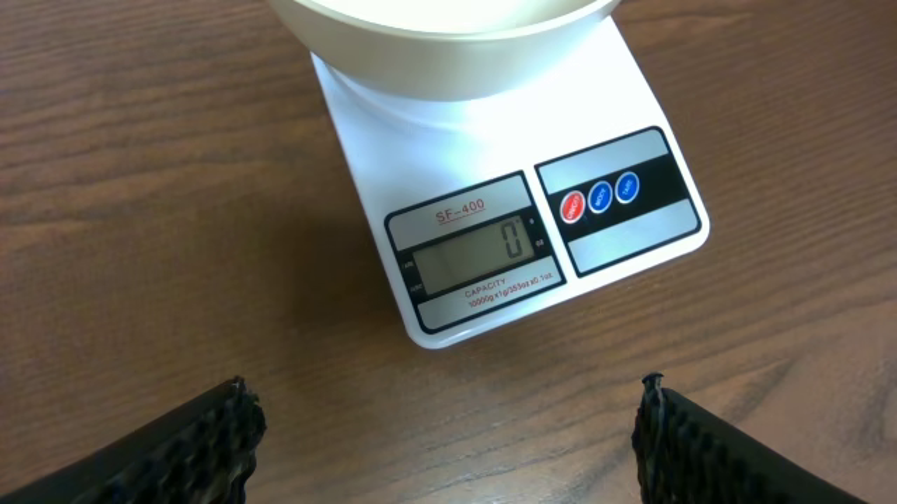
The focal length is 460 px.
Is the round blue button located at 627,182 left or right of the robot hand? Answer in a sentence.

Measured against the claw, the round blue button located at 627,182 lies right.

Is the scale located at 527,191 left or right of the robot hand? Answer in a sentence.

Measured against the claw, the scale located at 527,191 lies right.

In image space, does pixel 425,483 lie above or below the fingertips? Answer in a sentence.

In the image, pixel 425,483 is below the fingertips.

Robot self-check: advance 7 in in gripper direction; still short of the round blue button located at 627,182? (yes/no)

no

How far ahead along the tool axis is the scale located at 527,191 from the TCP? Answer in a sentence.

The axial distance from the jaws to the scale located at 527,191 is 0.128 m.

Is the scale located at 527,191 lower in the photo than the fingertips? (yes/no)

No.

